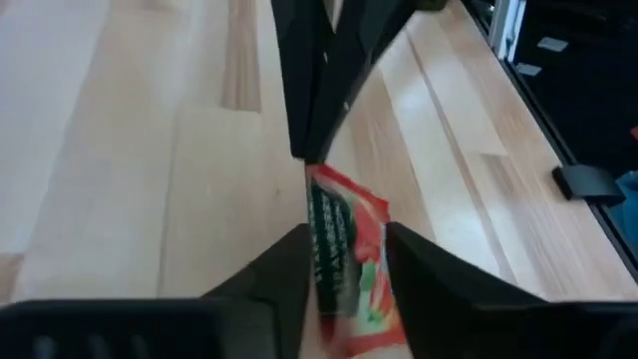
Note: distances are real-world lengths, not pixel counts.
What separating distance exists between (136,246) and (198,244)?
0.91 inches

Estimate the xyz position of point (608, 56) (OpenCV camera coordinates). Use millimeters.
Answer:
(422, -185, 469)

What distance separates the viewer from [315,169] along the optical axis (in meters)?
0.107

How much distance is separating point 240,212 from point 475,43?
0.299m

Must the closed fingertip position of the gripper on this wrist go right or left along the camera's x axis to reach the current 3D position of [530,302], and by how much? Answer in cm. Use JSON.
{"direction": "right", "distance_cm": 2.6}

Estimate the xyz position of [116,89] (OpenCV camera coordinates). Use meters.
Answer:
(-0.103, -0.047, 0.161)

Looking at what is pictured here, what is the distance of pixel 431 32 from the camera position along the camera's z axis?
30.3 centimetres

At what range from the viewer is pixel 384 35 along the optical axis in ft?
0.332

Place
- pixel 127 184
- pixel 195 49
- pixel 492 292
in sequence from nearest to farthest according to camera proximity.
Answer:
1. pixel 492 292
2. pixel 127 184
3. pixel 195 49

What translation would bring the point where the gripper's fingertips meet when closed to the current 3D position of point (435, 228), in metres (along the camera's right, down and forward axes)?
(0.052, 0.006, 0.067)

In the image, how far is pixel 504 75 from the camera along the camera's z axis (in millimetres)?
302

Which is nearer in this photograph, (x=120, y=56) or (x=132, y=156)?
(x=132, y=156)

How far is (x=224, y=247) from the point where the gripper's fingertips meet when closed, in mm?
58

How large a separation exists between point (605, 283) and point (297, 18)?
23.4cm

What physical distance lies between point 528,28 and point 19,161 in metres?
0.510

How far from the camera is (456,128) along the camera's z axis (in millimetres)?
234

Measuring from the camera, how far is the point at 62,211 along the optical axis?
0.123 metres

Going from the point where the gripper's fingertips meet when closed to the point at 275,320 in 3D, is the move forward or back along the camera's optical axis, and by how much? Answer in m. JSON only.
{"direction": "back", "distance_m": 0.052}

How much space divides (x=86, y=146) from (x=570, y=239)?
10.93 inches

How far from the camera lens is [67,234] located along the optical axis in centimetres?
12.0

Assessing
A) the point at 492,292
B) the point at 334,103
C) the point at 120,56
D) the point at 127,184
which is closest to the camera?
the point at 492,292

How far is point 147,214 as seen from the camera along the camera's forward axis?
0.133m

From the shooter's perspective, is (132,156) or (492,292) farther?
(132,156)

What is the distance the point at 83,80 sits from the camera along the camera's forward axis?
15.8cm

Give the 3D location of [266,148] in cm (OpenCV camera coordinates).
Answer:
(-2.9, -1.8, 17.0)

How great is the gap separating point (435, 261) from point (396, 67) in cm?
20.9

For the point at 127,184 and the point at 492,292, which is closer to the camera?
the point at 492,292
